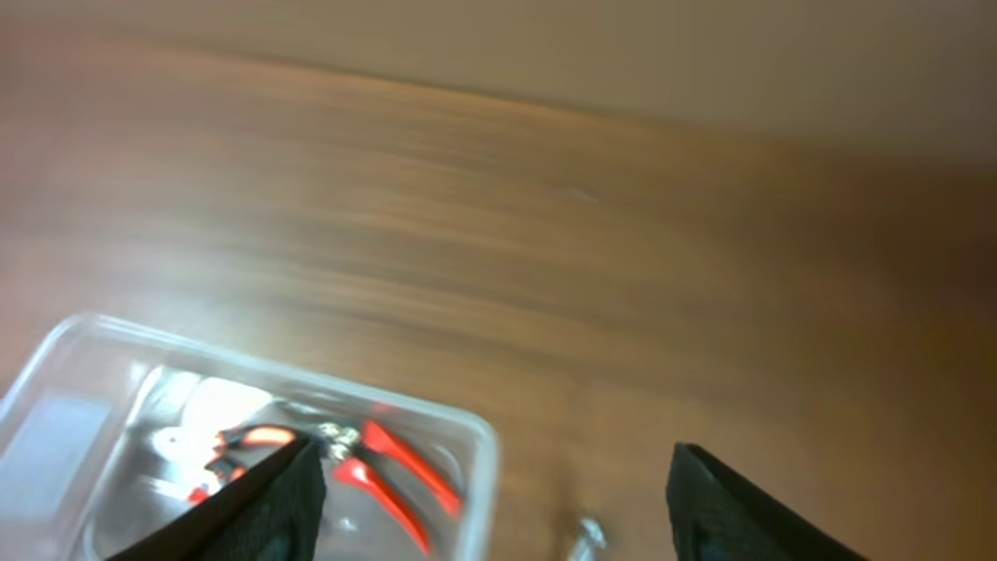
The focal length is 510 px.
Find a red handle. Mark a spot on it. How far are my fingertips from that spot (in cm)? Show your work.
Where the fingertips would meet: pixel (492, 464), depth ~ 9.5 cm
Red handle: pixel (382, 441), depth ~ 40.8 cm
Ahead = object depth - fingertip depth = 40.8 - 9.5 = 31.3 cm
Right of the fingertips ~ -9.0 cm
Down from the fingertips ~ 9.7 cm
Total distance = sqrt(ahead**2 + right**2 + down**2) = sqrt(31.3**2 + (-9.0)**2 + 9.7**2) = 34.0 cm
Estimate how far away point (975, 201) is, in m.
0.514
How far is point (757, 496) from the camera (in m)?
0.070
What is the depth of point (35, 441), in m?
0.401
